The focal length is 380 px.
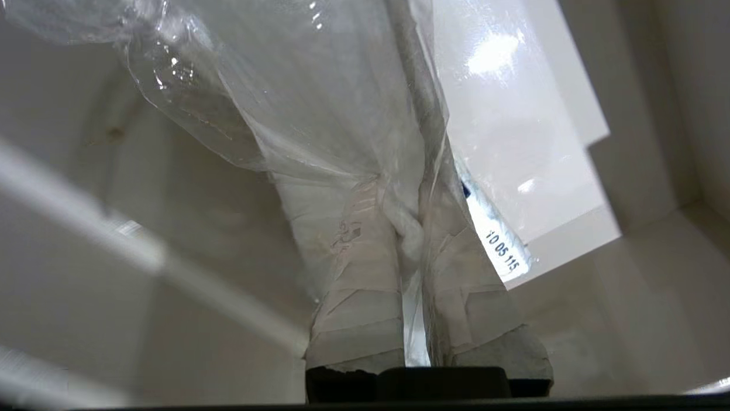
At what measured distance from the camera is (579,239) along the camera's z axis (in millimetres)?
372

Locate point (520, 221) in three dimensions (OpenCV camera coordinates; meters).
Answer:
(0.148, 0.015, 0.355)

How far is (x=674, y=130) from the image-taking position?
11.52 inches

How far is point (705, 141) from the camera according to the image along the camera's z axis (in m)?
0.294

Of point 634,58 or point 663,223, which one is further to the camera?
point 663,223

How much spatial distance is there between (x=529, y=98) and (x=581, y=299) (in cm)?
21.6

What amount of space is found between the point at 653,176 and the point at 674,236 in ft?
0.241

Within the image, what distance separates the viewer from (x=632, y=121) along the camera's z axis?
0.288 m

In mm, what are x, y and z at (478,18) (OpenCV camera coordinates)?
(72, -119, 239)

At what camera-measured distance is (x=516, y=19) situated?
0.239 meters

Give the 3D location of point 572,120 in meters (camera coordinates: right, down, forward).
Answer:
(0.160, -0.066, 0.287)

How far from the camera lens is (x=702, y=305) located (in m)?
0.302

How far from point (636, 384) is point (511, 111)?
0.242 meters

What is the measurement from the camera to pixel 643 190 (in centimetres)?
33.3

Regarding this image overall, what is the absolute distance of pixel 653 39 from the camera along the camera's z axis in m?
0.247

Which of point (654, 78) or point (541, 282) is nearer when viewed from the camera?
point (654, 78)

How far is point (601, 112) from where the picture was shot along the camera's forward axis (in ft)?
0.928

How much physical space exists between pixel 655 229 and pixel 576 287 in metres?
0.092

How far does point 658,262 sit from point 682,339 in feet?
0.244

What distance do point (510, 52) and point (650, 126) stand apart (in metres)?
0.137
